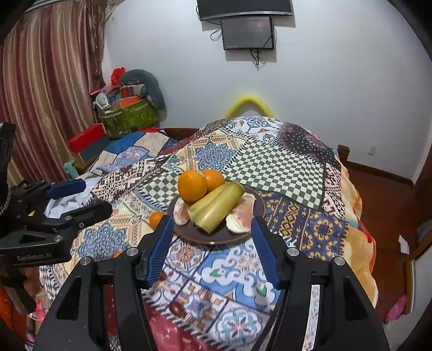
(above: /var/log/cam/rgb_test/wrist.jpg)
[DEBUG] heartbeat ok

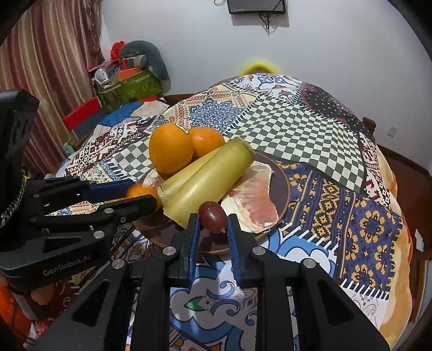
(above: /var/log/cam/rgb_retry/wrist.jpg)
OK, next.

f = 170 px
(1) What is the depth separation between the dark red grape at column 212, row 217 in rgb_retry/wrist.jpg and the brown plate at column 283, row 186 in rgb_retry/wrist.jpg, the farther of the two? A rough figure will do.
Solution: 0.06 metres
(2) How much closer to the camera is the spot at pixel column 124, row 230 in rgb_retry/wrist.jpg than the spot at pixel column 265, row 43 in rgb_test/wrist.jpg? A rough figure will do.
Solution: 0.69 metres
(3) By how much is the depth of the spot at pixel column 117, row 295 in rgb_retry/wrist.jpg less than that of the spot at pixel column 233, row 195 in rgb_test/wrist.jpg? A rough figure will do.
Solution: 0.25 metres
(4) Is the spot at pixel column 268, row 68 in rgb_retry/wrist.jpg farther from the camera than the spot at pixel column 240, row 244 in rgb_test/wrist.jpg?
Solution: yes
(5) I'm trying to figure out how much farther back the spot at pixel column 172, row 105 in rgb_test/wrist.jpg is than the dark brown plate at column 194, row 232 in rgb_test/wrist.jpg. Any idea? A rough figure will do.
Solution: 1.30 metres
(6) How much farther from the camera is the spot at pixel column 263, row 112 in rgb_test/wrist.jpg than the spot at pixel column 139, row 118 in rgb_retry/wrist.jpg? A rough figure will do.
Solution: 0.49 metres
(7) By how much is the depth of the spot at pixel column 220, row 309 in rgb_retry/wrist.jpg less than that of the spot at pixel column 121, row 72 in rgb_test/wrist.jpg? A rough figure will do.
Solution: 1.34 metres
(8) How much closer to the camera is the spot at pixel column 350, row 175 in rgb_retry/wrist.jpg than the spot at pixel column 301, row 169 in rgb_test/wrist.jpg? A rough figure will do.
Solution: 0.21 metres
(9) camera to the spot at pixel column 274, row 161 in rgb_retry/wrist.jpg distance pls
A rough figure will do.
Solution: 0.22 metres
